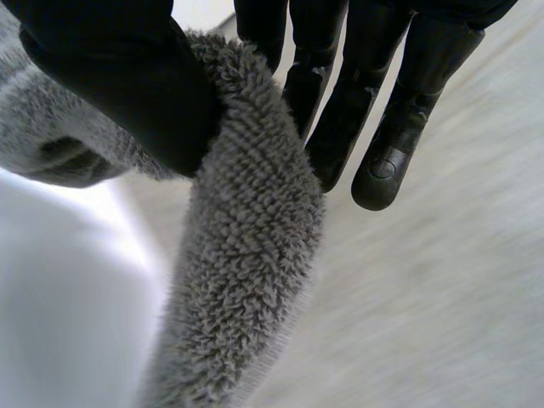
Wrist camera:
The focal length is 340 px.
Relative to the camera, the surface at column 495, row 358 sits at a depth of 49 cm.
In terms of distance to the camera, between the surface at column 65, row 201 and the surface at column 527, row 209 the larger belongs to the surface at column 65, row 201.
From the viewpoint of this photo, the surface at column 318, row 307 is 57 cm away.
